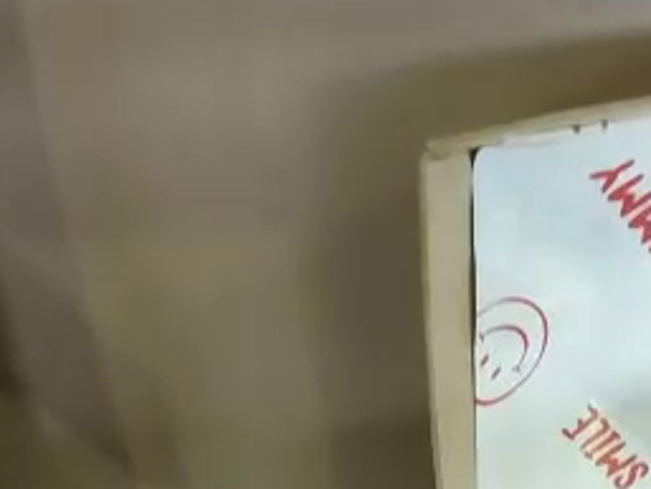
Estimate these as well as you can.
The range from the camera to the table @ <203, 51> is 137 mm.
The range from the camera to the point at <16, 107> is 142 mm.
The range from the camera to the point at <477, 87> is 137 mm.
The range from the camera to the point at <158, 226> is 148 mm.
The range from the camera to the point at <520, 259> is 146 mm.
